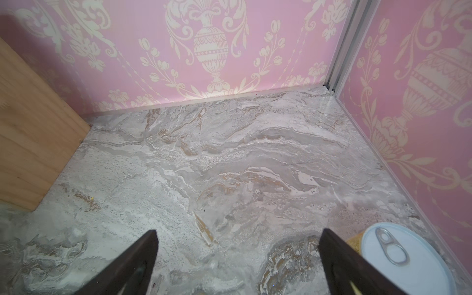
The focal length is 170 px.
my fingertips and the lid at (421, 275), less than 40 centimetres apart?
Yes
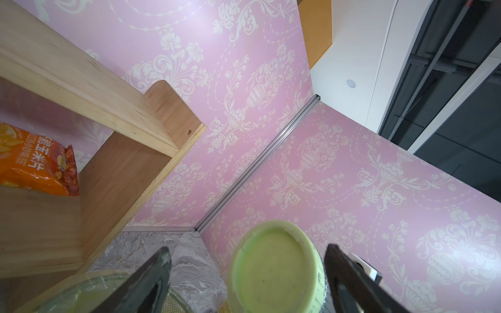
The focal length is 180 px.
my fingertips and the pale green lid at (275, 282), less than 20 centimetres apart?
Yes
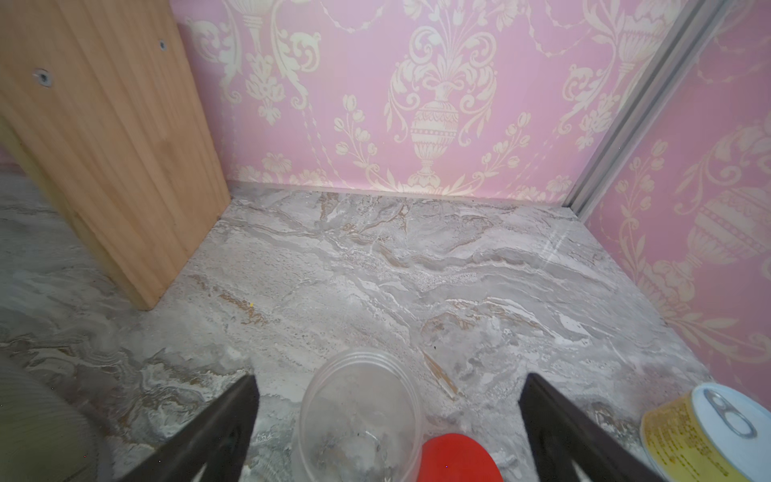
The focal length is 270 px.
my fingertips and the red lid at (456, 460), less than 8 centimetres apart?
No
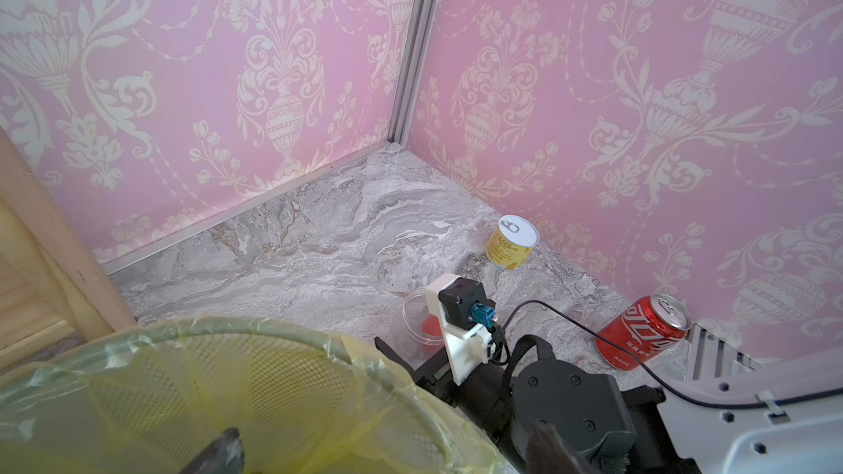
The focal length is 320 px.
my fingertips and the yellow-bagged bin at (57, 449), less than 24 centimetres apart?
Yes
